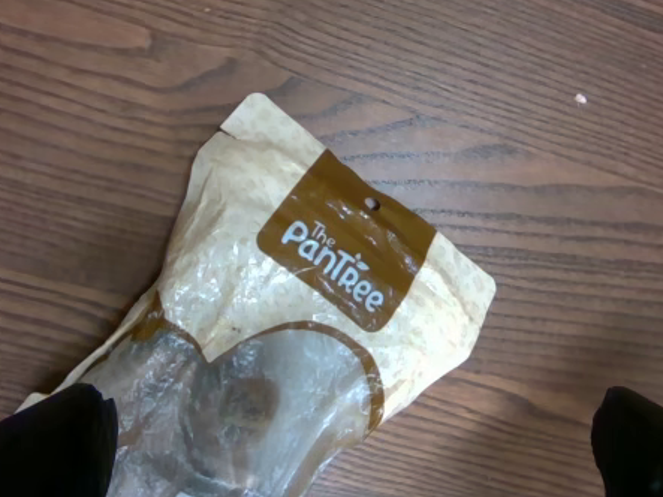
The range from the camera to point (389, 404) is 0.23 metres.
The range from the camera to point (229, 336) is 0.20 metres.
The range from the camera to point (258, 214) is 0.20 metres.
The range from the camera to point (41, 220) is 0.22 metres.
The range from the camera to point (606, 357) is 0.26 metres.
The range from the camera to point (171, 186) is 0.23 metres.
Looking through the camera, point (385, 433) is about 0.25 metres away.
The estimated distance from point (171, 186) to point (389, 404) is 0.14 metres.
